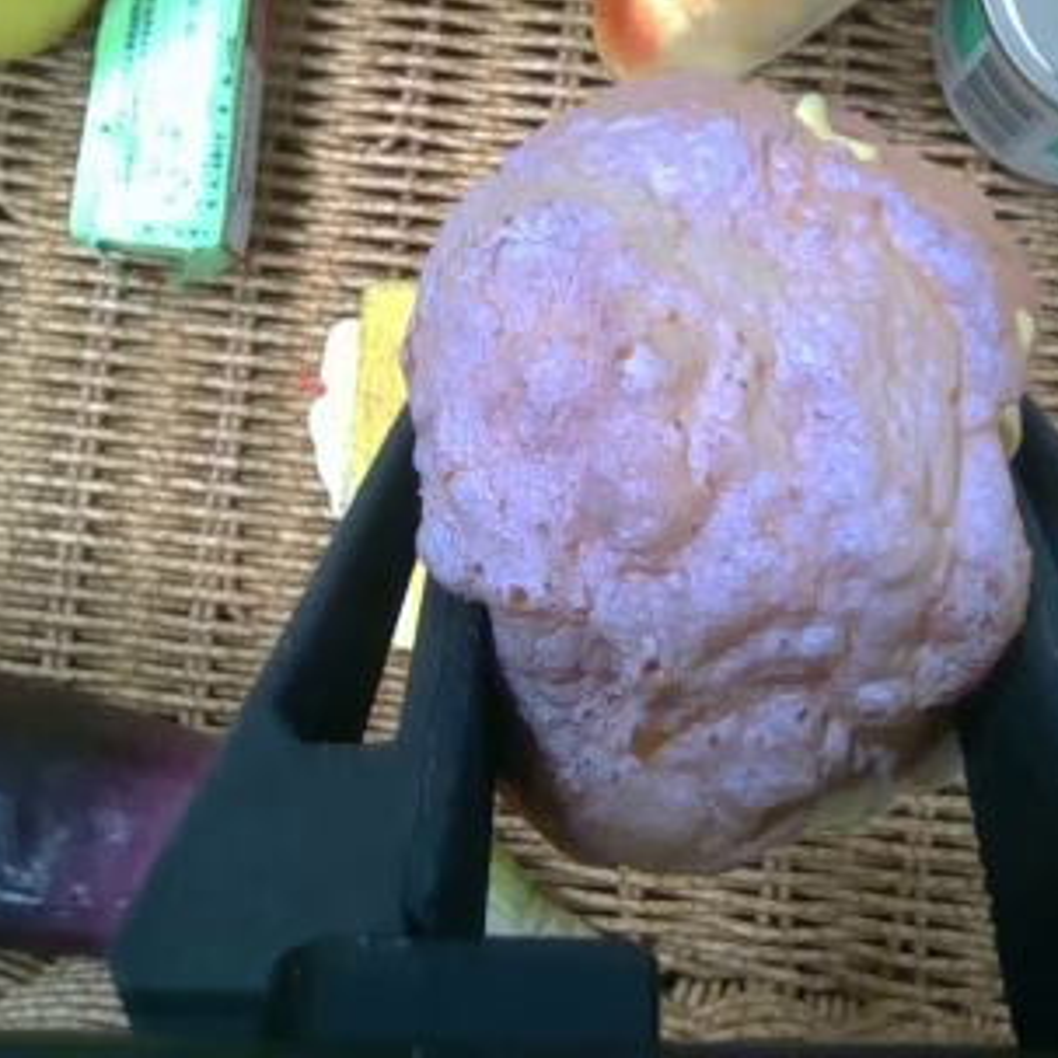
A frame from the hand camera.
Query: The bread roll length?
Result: around 2.5 inches
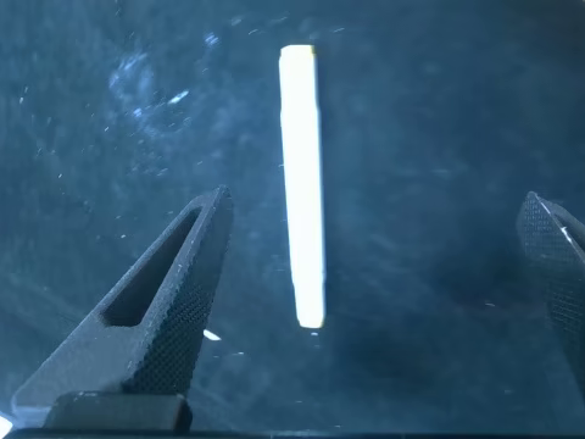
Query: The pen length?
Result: around 6.0 inches
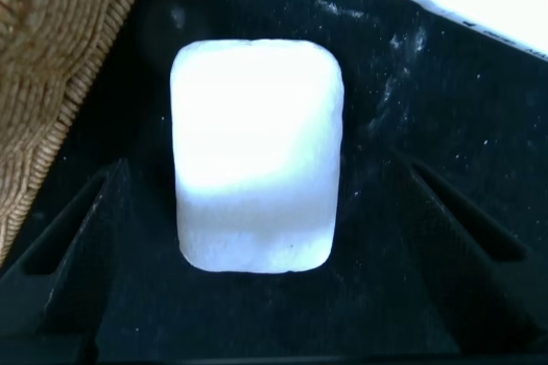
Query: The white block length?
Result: around 3.3 inches
